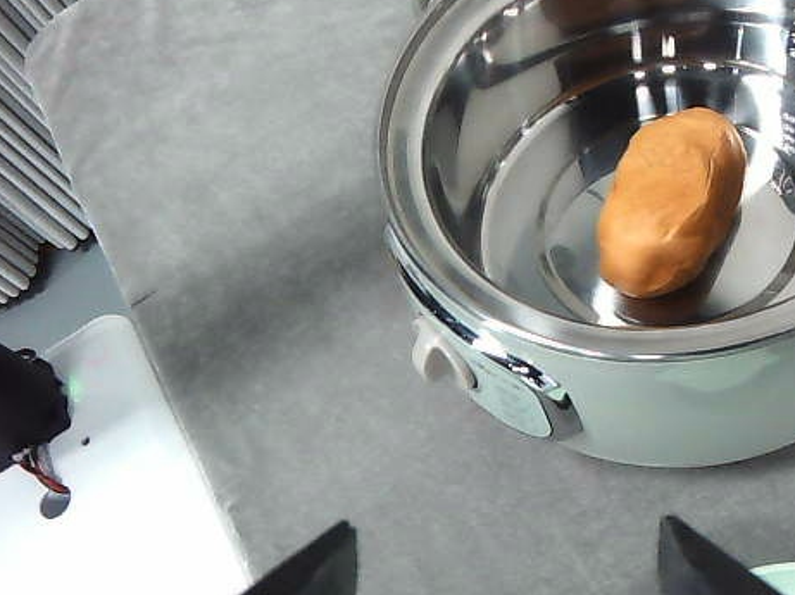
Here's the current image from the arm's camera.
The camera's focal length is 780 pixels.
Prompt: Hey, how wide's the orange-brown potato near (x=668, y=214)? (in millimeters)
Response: 55

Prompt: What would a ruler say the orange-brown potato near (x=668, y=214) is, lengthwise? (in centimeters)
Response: 8.9

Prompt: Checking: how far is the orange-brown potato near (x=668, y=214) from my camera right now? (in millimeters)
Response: 325

